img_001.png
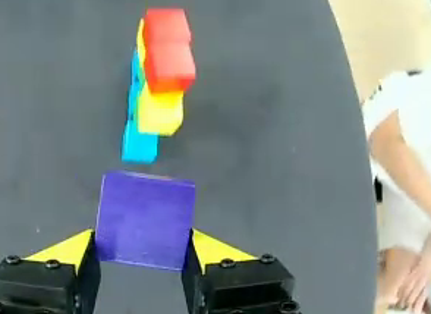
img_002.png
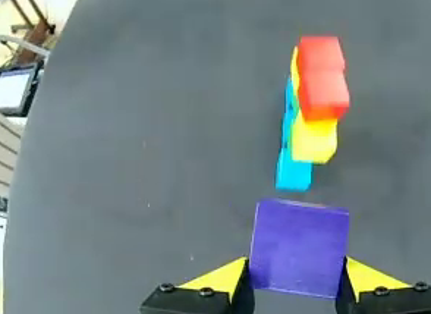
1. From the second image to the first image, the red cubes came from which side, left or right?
right
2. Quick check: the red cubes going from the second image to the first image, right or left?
left
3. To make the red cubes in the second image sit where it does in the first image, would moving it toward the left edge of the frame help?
yes
